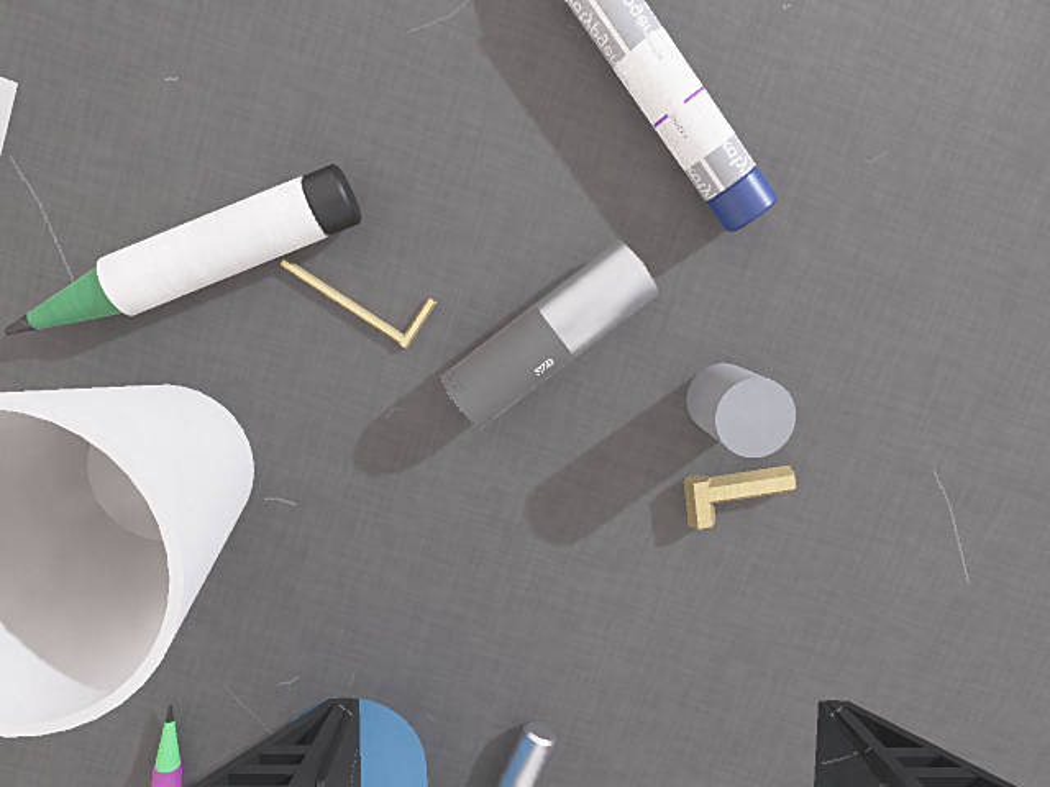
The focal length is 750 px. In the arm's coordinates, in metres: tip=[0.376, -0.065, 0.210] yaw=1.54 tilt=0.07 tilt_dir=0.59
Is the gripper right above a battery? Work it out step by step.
Battery: at (550, 335)
Going straight down, the gripper lands at: (534, 475)
Gap right in the picture ~ 0.003 m
Gap up in the picture ~ 0.049 m
Picture right, in the arm's axes = (cos(yaw), sin(yaw)) = (cos(1.54), sin(1.54)) = (0.031, 1.000)
Picture up, in the arm's axes = (-sin(yaw), cos(yaw)) = (-1.000, 0.031)
Move = gap right * picture right + gap up * picture up = 0.003 * (0.031, 1.000) + 0.049 * (-1.000, 0.031) = (-0.049, 0.005) m
Goal = tip + move = (0.376, -0.065) + (-0.049, 0.005) = (0.327, -0.060) m
Distance to move = sqrt((-0.049)**2 + 0.005**2) = 0.049 m
Lined up (within 0.02 m)? 0.049 >= 0.02, so no
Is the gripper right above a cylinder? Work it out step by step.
Cylinder: at (742, 409)
Going straight down, the gripper lands at: (534, 475)
Gap right in the picture ~ 0.059 m
Gap up in the picture ~ 0.029 m
Picture right, in the arm's axes = (cos(yaw), sin(yaw)) = (cos(1.54), sin(1.54)) = (0.031, 1.000)
Picture up, in the arm's axes = (-sin(yaw), cos(yaw)) = (-1.000, 0.031)
Move = gap right * picture right + gap up * picture up = 0.059 * (0.031, 1.000) + 0.029 * (-1.000, 0.031) = (-0.027, 0.060) m
Goal = tip + move = (0.376, -0.065) + (-0.027, 0.060) = (0.349, -0.005) m
Distance to move = sqrt((-0.027)**2 + 0.060**2) = 0.066 m
Lined up (within 0.02 m)? 0.066 >= 0.02, so no
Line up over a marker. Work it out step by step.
Marker: at (678, 109)
Going straight down, the gripper lands at: (534, 475)
Gap right in the picture ~ 0.040 m
Gap up in the picture ~ 0.114 m
Picture right, in the arm's axes = (cos(yaw), sin(yaw)) = (cos(1.54), sin(1.54)) = (0.031, 1.000)
Picture up, in the arm's axes = (-sin(yaw), cos(yaw)) = (-1.000, 0.031)
Move = gap right * picture right + gap up * picture up = 0.040 * (0.031, 1.000) + 0.114 * (-1.000, 0.031) = (-0.113, 0.044) m
Goal = tip + move = (0.376, -0.065) + (-0.113, 0.044) = (0.263, -0.021) m
Distance to move = sqrt((-0.113)**2 + 0.044**2) = 0.121 m
Lined up already (within 0.02 m)? 0.121 >= 0.02, so no
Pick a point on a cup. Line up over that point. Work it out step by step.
Cup: at (105, 540)
Going straight down, the gripper lands at: (534, 475)
Gap right in the picture ~ -0.136 m
Gap up in the picture ~ -0.016 m
Picture right, in the arm's axes = (cos(yaw), sin(yaw)) = (cos(1.54), sin(1.54)) = (0.031, 1.000)
Picture up, in the arm's axes = (-sin(yaw), cos(yaw)) = (-1.000, 0.031)
Move = gap right * picture right + gap up * picture up = -0.136 * (0.031, 1.000) + (-0.016) * (-1.000, 0.031) = (0.012, -0.136) m
Goal = tip + move = (0.376, -0.065) + (0.012, -0.136) = (0.388, -0.201) m
Distance to move = sqrt(0.012**2 + (-0.136)**2) = 0.137 m
Lined up already (within 0.02 m)? 0.137 >= 0.02, so no
